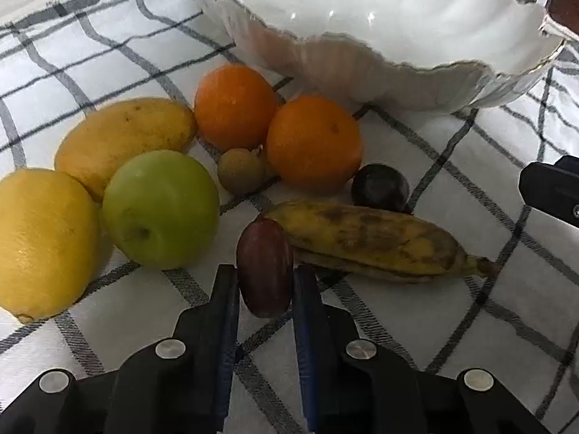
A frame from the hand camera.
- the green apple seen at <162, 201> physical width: 47 mm.
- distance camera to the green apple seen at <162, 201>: 141 mm.
